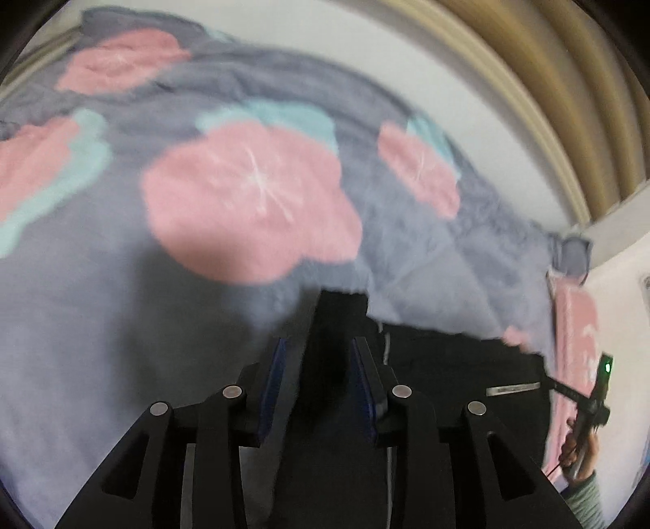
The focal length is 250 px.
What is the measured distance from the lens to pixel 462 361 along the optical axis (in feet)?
0.77

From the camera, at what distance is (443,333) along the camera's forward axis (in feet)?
0.84

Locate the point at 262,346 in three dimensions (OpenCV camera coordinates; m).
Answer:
(-0.047, 0.061, 0.191)

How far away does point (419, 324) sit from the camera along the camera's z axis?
28.2cm

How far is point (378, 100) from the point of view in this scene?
16.72 inches

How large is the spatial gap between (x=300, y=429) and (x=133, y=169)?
0.29 meters

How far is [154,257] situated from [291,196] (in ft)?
0.49

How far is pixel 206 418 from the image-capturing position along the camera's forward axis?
0.06 metres

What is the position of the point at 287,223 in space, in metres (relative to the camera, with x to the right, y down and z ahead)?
(-0.033, -0.046, 0.241)

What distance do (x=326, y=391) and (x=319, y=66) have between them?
0.59 meters

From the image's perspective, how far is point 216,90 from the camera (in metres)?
0.30

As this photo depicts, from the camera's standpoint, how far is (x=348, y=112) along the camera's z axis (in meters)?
0.38

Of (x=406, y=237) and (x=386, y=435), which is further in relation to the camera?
(x=406, y=237)

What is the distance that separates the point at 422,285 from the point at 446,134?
438mm

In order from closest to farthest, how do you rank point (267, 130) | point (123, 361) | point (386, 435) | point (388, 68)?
point (386, 435)
point (123, 361)
point (267, 130)
point (388, 68)

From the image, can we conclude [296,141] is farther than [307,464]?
Yes

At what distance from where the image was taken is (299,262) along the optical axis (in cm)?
23.1

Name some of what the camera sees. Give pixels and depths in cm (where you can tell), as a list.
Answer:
- white wall [406, 61]
- grey plush blanket [202, 285]: 18.2 cm
- beige curtain [568, 81]
- large black garment [455, 379]
